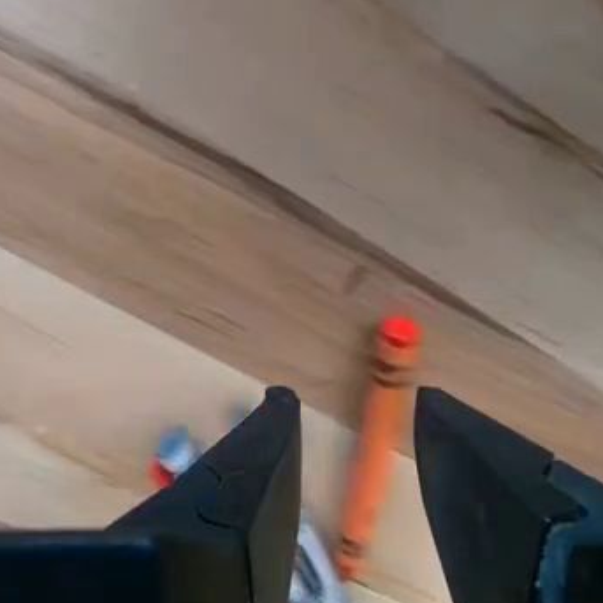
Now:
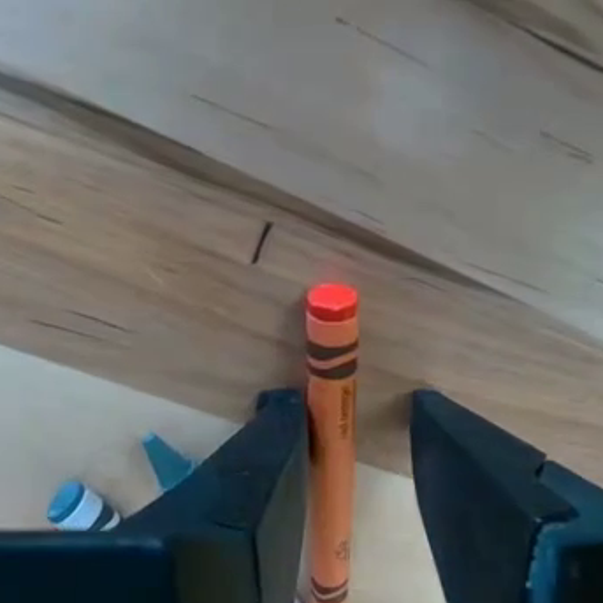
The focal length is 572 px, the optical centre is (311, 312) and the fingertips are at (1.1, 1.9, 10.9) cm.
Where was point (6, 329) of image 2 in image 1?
[156, 315]
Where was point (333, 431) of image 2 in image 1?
[383, 427]
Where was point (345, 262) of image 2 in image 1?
[415, 304]
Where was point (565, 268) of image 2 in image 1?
[586, 335]
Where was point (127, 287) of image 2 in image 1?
[248, 298]
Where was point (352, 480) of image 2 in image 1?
[390, 465]
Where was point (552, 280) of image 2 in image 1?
[574, 342]
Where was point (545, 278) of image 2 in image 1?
[569, 340]
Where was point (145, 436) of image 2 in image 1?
[237, 406]
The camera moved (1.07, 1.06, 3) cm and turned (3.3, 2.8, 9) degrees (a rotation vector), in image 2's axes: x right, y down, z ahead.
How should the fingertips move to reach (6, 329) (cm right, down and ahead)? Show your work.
Match in image 1: (156, 315)
Lens distortion: small
Corrected for the turn = (156, 315) rotated by (-3.3, -2.8, -9) degrees = (130, 375)
Disparity in x = 130 - 6 = 124 px
Pixels from centre = 130 - 311 = -181 px
Depth = (focal length * move right - pixels from centre * move ahead) / disparity = (572 * 1.07 - (-181) * 3) / 124 = (612.04 - (-543)) / 124 = 1155.04 / 124 = 9.3 cm
Right of the camera = (x - centre x) * depth / focal length = (6 - 311) * 9.3 / 572 = -5.0 cm
Down from the camera = (y - centre y) * depth / focal length = (329 - 312) * 9.3 / 572 = 0.3 cm
From the fingertips = (right, down, depth) - fingertips = (-5.0, 0.3, 9.3) - (1.1, 1.9, 10.9) = (-6.1, -1.6, -1.6) cm
Would closing now pinch that exact spot? no
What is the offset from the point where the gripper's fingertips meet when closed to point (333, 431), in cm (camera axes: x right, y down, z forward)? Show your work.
Match in image 1: (383, 427)
Lens distortion: small
Corrected for the turn = (383, 427) rotated by (-3.3, -2.8, -9) degrees = (375, 450)
Disparity in x = 375 - 333 = 42 px
Pixels from centre = 375 - 311 = 64 px
Depth = (focal length * move right - pixels from centre * move ahead) / disparity = (572 * 1.07 - 64 * 3) / 42 = (612.04 - 192) / 42 = 420.04 / 42 = 10.0 cm
Right of the camera = (x - centre x) * depth / focal length = (333 - 311) * 10.0 / 572 = 0.4 cm
Down from the camera = (y - centre y) * depth / focal length = (431 - 312) * 10.0 / 572 = 2.1 cm
From the fingertips = (right, down, depth) - fingertips = (0.4, 2.1, 10.0) - (1.1, 1.9, 10.9) = (-0.7, 0.2, -0.9) cm
Would closing now pinch that exact spot? yes
